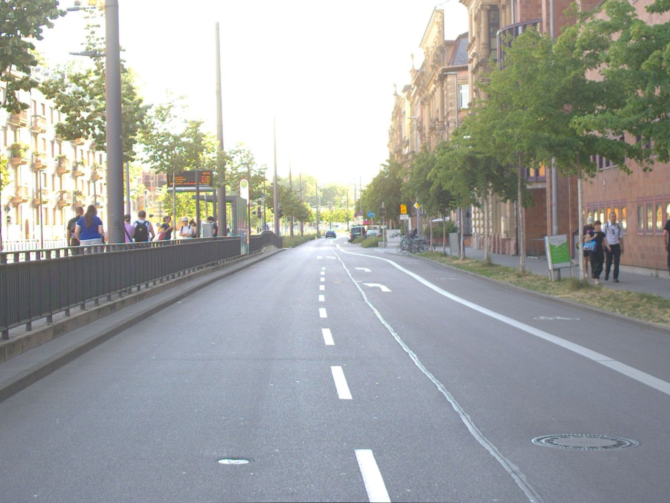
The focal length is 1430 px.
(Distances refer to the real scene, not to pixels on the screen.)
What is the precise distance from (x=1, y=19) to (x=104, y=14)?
11669mm

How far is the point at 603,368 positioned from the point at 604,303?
12487 millimetres

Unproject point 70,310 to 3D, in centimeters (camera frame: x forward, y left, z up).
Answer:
(1920, 354, -78)

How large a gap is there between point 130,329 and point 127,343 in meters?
1.53

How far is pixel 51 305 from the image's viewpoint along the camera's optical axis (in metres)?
17.9

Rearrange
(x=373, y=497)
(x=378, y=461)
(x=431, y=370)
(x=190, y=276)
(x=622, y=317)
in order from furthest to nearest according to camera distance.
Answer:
1. (x=190, y=276)
2. (x=622, y=317)
3. (x=431, y=370)
4. (x=378, y=461)
5. (x=373, y=497)

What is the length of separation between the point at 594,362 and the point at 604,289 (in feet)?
53.2

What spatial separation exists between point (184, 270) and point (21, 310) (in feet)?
62.5

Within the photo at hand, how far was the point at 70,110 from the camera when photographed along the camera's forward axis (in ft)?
101

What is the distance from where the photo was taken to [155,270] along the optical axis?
29284mm

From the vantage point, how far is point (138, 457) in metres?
9.84

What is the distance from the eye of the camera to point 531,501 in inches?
325

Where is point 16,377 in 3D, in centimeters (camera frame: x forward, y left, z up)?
(1387, 307, -121)

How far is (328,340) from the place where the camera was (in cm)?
1999

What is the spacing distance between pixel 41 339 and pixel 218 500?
8.70 metres

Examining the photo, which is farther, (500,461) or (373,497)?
(500,461)

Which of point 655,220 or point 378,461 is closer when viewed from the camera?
point 378,461

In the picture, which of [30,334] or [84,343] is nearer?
[30,334]

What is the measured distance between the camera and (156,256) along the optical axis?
2939 cm

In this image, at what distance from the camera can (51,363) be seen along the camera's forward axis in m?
15.2

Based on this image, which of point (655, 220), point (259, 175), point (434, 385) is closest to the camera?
point (434, 385)

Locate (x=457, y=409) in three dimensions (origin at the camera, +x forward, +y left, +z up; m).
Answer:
(12.50, -1.07, -1.37)

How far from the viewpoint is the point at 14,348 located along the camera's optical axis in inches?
595
